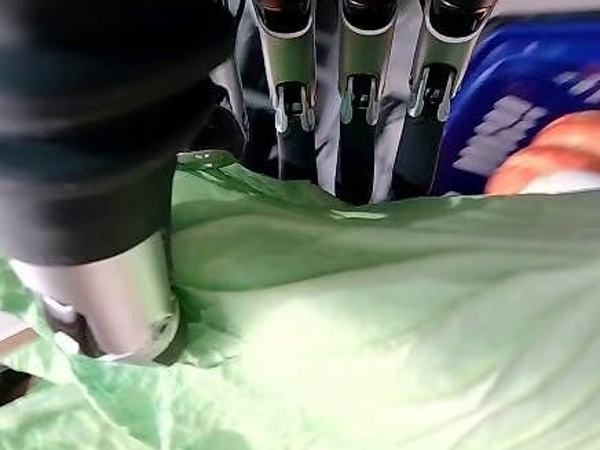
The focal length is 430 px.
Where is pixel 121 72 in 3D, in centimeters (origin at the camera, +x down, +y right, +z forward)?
(-1.8, -2.1, 5.4)

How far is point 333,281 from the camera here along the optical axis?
0.338ft

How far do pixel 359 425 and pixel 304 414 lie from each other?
0.047 ft

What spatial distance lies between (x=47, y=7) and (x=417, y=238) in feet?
0.30

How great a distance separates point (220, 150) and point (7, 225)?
7.4 cm

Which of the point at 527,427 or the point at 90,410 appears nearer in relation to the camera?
the point at 527,427

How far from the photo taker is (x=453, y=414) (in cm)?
9.9

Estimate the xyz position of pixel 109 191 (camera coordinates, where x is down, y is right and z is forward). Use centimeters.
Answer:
(-0.5, -2.8, 6.6)

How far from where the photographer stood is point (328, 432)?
0.11 m

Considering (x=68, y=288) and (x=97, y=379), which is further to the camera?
(x=97, y=379)

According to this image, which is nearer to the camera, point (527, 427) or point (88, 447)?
point (527, 427)

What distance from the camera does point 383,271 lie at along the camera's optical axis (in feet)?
0.35

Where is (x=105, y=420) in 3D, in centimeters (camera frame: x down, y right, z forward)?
(5.0, -4.9, 11.4)

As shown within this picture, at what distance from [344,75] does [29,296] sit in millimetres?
118

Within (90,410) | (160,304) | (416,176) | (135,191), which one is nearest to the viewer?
(135,191)

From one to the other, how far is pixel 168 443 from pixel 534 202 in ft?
0.39

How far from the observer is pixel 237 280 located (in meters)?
0.10

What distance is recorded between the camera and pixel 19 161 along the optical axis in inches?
2.28

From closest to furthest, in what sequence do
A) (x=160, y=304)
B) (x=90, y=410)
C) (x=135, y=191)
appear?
(x=135, y=191), (x=160, y=304), (x=90, y=410)

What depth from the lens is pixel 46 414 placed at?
0.413 ft

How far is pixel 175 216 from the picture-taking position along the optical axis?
11.0 cm

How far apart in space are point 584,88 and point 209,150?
0.46 m

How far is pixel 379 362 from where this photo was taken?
99mm
